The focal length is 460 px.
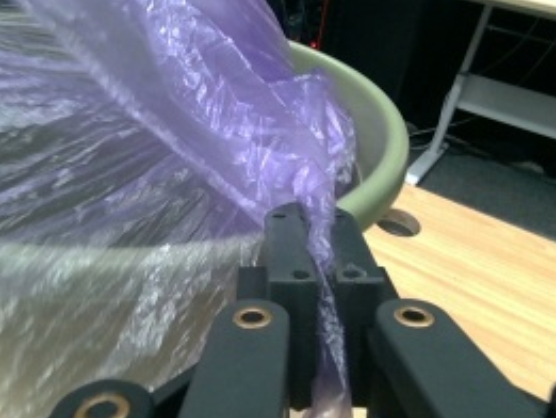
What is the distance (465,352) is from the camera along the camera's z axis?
62 millimetres

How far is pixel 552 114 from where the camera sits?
1817 mm

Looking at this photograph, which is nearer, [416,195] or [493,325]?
[493,325]

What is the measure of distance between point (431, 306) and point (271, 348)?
0.027 meters

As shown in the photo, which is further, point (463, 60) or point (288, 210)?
point (463, 60)

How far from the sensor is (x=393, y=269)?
41.8 centimetres

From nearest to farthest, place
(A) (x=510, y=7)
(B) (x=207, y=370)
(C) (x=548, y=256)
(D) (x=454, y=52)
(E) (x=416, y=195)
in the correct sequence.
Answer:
(B) (x=207, y=370), (C) (x=548, y=256), (E) (x=416, y=195), (A) (x=510, y=7), (D) (x=454, y=52)

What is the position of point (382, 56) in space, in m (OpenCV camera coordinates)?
(0.409, -0.600, 1.826)

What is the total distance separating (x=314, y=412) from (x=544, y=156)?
2.340m

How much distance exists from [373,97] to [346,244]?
143 mm

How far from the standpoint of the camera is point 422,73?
190.0cm

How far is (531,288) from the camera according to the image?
425mm

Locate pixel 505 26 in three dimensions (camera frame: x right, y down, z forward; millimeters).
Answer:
(877, -703, 1793)

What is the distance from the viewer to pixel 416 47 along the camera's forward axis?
5.656ft

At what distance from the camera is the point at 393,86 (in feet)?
5.967

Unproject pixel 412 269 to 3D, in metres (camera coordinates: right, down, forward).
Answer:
(0.121, 0.055, 0.422)

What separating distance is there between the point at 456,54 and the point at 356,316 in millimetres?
2083

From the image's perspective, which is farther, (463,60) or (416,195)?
(463,60)

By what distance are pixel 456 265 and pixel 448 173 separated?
164.8cm

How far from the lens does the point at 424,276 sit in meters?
0.418

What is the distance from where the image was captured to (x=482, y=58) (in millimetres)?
1908

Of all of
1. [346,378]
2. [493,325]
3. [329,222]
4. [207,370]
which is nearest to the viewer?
[207,370]
